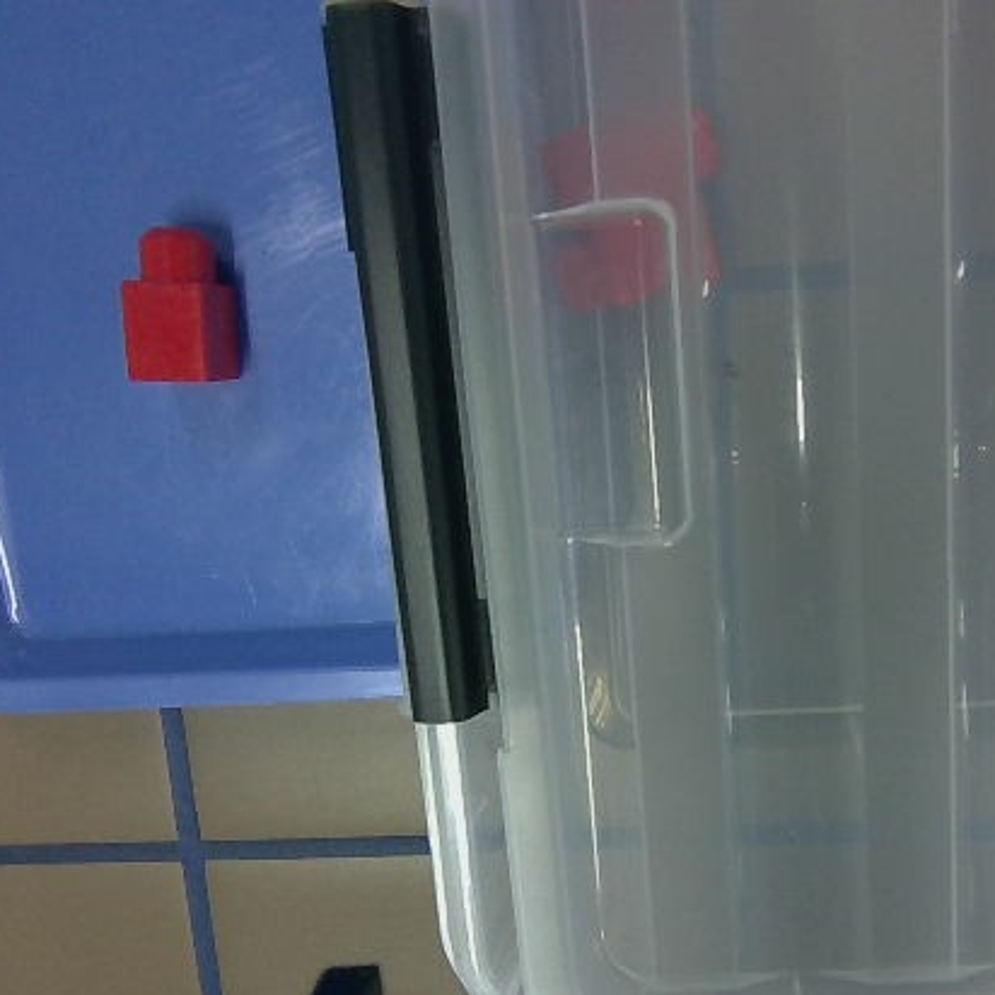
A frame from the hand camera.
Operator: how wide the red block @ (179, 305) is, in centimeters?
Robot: 4.3 cm
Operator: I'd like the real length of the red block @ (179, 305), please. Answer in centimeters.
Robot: 6.0 cm
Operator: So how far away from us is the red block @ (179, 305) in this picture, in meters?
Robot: 0.420 m
